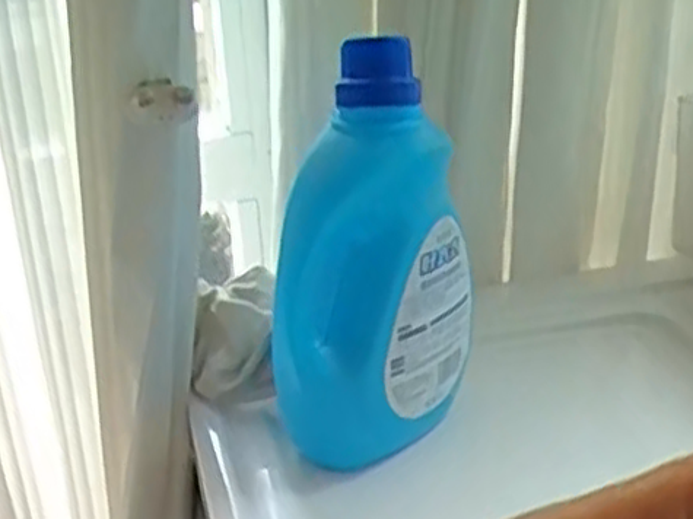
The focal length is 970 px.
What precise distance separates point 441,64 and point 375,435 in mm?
311

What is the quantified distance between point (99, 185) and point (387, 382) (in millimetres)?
246

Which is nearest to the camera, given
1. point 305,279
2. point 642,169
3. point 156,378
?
point 305,279

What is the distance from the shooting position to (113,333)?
2.439 ft

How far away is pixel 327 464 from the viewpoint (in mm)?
701

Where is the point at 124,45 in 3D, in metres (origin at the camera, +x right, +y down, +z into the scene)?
(-0.141, -0.136, 0.626)

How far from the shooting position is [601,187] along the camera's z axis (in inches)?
37.02

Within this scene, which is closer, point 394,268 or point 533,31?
point 394,268

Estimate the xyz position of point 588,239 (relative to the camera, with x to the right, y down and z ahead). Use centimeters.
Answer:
(24.2, -2.0, 96.9)

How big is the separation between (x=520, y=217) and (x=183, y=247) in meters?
0.368

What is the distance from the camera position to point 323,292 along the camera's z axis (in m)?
0.645

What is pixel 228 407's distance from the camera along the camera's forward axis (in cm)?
76.4

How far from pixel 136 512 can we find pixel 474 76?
47.6 centimetres

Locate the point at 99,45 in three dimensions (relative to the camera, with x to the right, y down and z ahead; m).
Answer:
(-0.152, -0.131, 0.604)

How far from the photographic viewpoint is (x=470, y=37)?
80.5cm

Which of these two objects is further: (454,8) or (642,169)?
(642,169)

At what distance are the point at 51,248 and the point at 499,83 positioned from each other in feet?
1.316

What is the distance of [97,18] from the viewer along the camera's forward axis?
1.896ft

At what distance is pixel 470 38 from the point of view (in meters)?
0.806

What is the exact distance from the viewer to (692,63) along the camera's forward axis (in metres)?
0.882

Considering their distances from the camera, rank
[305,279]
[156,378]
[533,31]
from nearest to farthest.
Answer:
[305,279] → [156,378] → [533,31]

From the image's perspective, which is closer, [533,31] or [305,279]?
[305,279]

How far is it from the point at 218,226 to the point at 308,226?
1.244 ft
